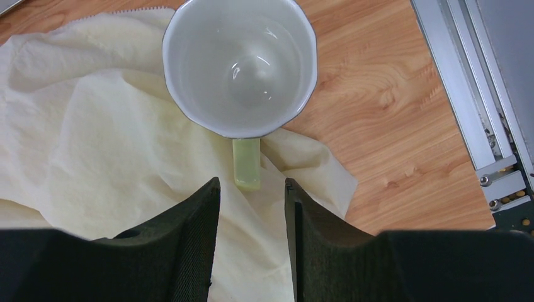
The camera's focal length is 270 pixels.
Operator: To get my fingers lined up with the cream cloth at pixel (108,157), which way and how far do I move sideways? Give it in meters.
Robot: left: 0.099
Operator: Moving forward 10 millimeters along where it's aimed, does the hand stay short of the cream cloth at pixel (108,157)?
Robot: yes
